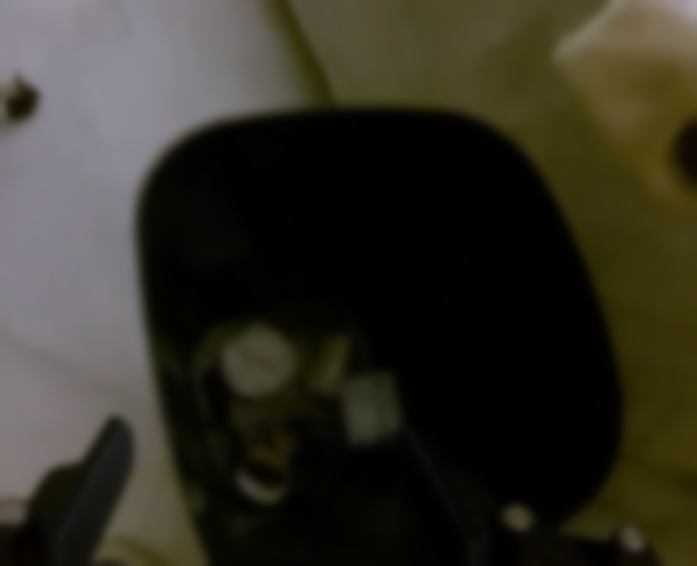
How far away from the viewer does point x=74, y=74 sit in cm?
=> 47.5 centimetres
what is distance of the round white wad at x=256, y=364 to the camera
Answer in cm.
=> 38.5 centimetres
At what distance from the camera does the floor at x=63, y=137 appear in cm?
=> 43.7 centimetres
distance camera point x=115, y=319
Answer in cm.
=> 38.8 centimetres
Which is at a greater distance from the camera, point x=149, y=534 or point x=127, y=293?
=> point x=127, y=293
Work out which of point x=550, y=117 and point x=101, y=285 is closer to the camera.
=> point x=550, y=117
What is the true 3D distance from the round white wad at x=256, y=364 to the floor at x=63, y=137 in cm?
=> 36.9 centimetres
